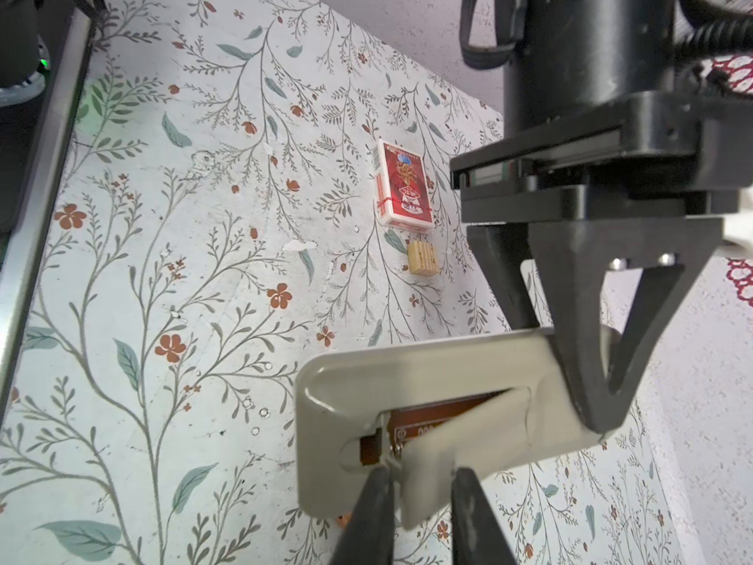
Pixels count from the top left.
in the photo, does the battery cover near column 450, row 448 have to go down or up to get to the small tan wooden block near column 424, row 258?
Up.
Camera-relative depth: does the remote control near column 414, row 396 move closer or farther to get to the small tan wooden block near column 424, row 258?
Farther.
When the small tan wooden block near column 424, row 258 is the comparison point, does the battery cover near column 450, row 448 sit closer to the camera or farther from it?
Closer.
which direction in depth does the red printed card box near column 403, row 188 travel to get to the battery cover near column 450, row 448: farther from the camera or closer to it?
Closer.
